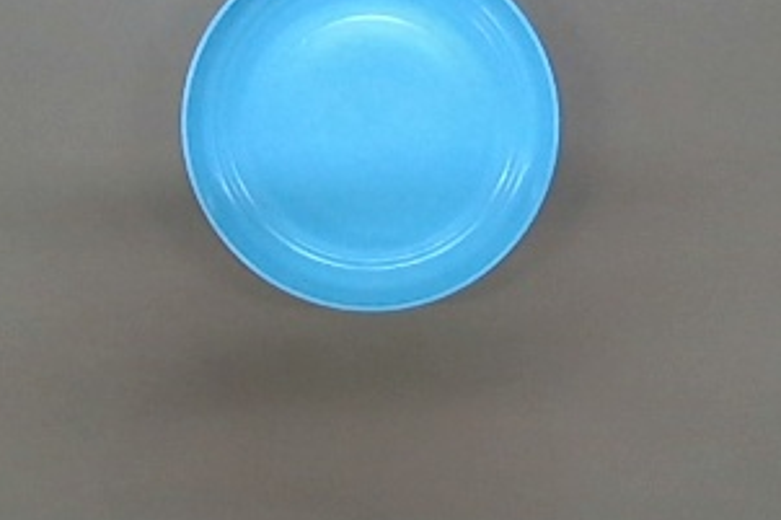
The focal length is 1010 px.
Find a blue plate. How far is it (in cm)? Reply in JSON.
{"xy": [373, 122], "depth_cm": 54.0}
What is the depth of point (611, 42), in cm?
53.8
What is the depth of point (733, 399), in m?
0.60
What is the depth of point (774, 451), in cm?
61.0
